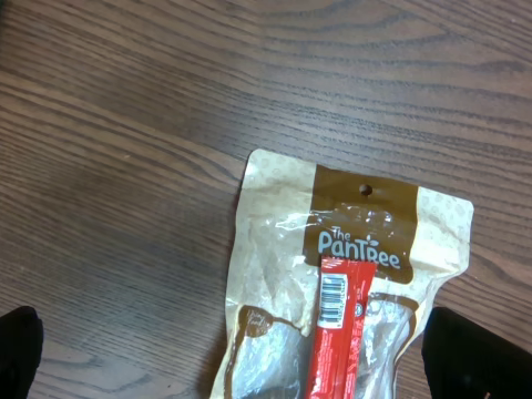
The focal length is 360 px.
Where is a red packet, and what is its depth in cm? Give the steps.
Position in the image: (345, 275)
Opposite edges: (317, 327), (361, 332)
Apparent size = √((361 − 317)² + (332 − 327)²) = 44 px
Physical size ≈ 2.7 cm
Distance from the camera = focal length × physical size / apparent size = 360 × 2.7 / 44 = 22.1 cm
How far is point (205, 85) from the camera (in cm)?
22.6
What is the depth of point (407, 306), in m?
0.23
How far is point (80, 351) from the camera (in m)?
0.25
